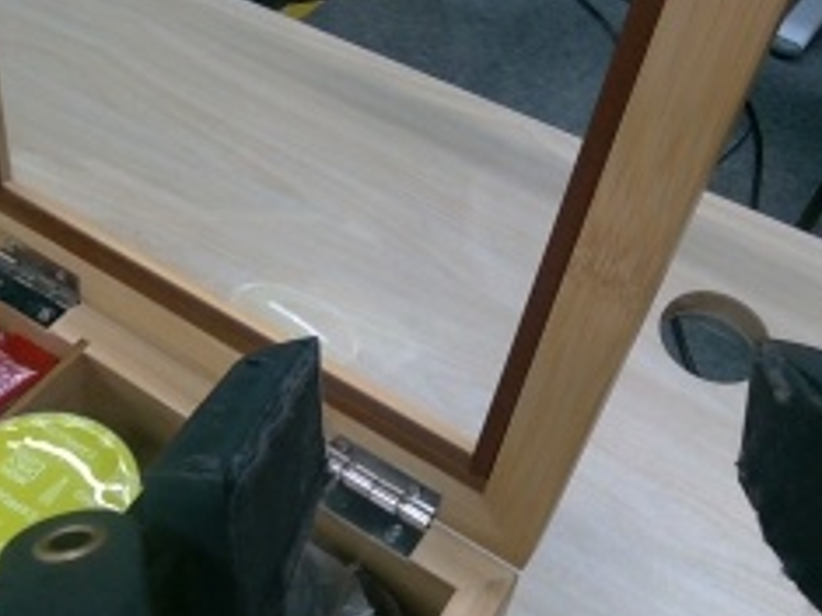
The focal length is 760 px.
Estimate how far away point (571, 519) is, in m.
0.29
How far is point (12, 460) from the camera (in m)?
0.21
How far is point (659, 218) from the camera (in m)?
0.14
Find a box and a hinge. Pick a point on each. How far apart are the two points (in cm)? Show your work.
Box: pixel (362, 159), depth ≈ 19.2 cm
Hinge: pixel (379, 498), depth ≈ 21.0 cm
Gap across the image ≈ 9.0 cm
Depth gap = 21.0 - 19.2 = 1.8 cm
Distance = √(gap across the image² + depth gap²) = √(9.0² + 1.8²) = 9.2 cm
